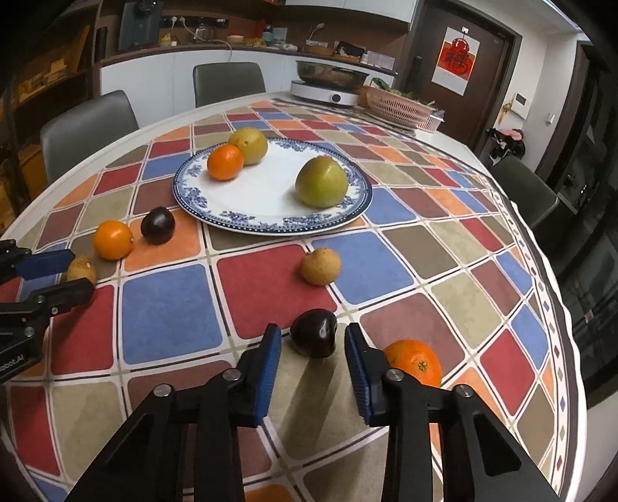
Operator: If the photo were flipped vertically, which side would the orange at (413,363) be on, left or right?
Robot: Right
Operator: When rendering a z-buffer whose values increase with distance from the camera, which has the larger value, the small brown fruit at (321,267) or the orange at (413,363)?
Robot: The small brown fruit
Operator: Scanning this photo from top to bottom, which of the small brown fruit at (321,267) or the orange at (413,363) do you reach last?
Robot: The orange
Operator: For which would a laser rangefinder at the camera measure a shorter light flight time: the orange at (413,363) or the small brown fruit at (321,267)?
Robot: The orange
